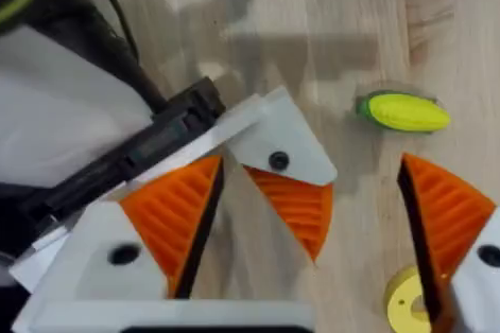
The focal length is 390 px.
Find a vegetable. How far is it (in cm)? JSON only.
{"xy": [406, 111], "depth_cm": 35.6}
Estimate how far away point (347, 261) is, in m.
0.42
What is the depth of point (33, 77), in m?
0.13
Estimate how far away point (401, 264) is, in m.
0.43
